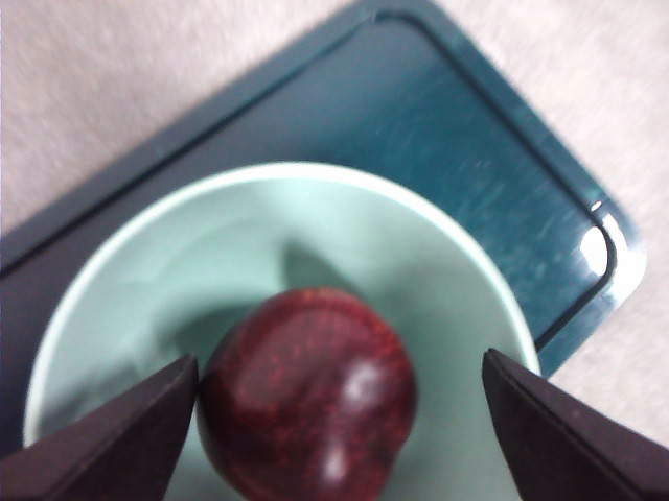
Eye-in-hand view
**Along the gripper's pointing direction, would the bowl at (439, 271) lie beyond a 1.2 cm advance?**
Yes.

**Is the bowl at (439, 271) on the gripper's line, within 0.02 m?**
No.

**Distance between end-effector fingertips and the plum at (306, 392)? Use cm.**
~1.7 cm.

